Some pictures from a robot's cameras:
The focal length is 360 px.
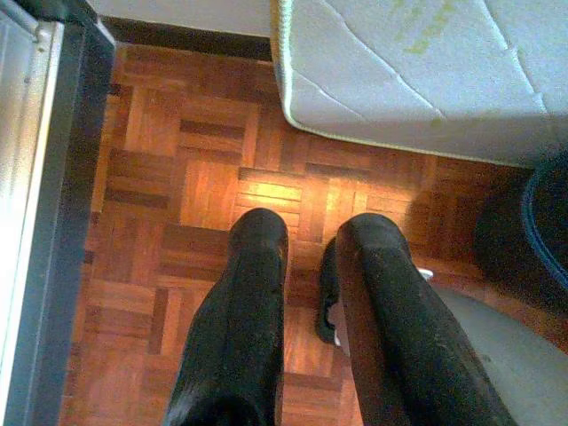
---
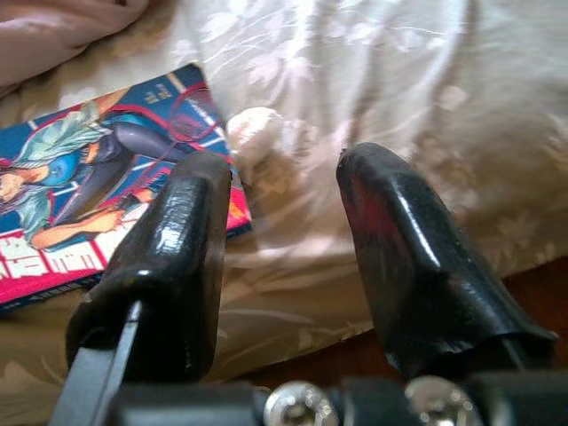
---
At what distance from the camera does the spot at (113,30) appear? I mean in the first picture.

roughly 0.658 m

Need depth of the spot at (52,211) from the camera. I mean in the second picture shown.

roughly 0.246 m

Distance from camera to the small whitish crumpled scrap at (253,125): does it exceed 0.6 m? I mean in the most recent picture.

nope

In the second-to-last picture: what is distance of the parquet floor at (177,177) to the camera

roughly 0.679 m

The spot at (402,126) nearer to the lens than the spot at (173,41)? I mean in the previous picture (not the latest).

yep

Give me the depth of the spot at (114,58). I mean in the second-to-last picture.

roughly 0.686 m

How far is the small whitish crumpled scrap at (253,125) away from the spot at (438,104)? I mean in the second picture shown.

roughly 0.145 m

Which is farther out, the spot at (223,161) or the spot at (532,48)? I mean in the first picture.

the spot at (223,161)

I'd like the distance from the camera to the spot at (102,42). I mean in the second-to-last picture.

roughly 0.649 m

